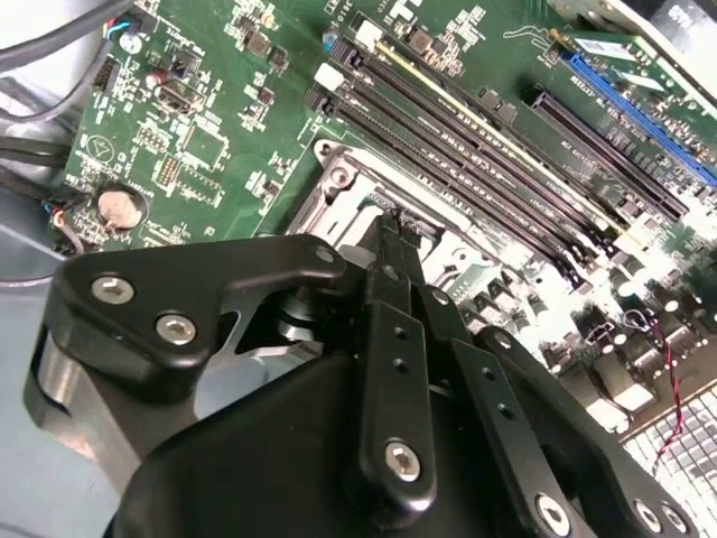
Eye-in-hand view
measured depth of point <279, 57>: 176 mm
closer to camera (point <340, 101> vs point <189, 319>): point <189, 319>
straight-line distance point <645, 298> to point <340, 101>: 184 mm
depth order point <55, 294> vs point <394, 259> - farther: point <394, 259>
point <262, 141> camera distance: 195 mm
